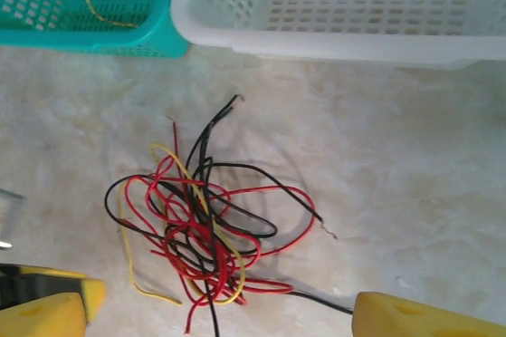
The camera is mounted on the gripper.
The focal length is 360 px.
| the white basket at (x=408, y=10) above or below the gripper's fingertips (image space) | above |
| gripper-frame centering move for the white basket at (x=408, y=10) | 169 millimeters to the right, 69 millimeters up |
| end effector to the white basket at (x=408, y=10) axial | 273 millimeters |
